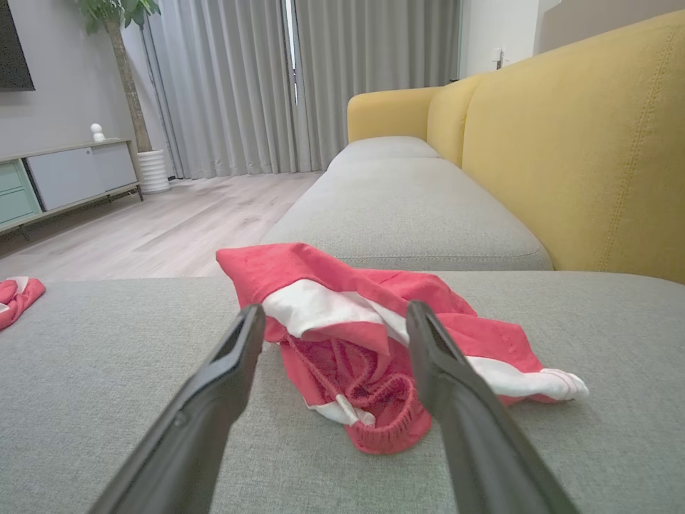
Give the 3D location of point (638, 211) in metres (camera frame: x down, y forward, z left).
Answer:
(-0.064, 0.510, -0.421)

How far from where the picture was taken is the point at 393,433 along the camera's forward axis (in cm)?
19.7

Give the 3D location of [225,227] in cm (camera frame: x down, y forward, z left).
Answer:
(-16.9, 202.7, 67.8)

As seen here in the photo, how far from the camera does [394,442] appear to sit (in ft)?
0.658

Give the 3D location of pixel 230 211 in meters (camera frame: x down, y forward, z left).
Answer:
(-0.303, 2.375, 0.753)

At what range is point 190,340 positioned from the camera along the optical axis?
12.95 inches

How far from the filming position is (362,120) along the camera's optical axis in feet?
9.039

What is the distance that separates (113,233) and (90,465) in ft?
7.343

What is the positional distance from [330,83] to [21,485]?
370.5 cm

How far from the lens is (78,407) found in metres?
0.250

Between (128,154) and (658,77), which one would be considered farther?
(128,154)

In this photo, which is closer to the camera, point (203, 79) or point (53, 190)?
point (53, 190)

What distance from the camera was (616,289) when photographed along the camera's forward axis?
0.402 m

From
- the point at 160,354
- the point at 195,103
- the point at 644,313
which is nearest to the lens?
the point at 160,354

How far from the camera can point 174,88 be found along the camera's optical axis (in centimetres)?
359.6

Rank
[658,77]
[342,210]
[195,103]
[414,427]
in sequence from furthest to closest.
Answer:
[195,103] > [342,210] > [658,77] > [414,427]

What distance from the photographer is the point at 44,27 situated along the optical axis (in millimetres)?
2421

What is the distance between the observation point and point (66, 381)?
0.278 meters

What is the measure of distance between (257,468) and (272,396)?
0.056 m

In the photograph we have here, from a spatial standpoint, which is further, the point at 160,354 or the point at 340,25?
the point at 340,25

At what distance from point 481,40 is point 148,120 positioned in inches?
118.75

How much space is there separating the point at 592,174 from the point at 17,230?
9.823ft

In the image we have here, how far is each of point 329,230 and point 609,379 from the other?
51.6 cm
